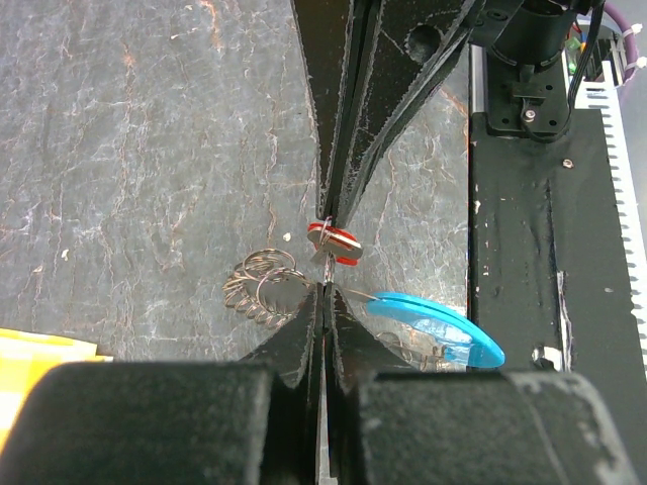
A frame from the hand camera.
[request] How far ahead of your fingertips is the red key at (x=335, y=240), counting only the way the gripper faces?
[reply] around 1.4 centimetres
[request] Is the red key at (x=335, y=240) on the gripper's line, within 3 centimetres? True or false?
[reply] true
